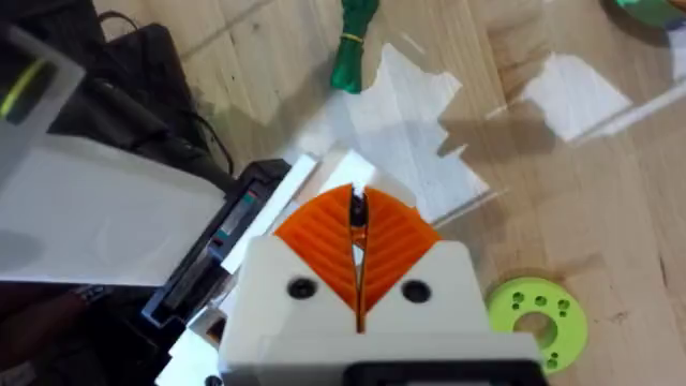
I'd like the distance from the camera to the spot at (640, 349). Use cm.
=> 36.2
Find the depth of the spot at (371, 149). Use cm.
=> 38.2
How far away does the spot at (250, 189) sit from the point where this was shot? Use cm.
=> 19.4
Can you measure the spot at (311, 178) to the spot at (331, 19)? Use cm.
=> 23.7
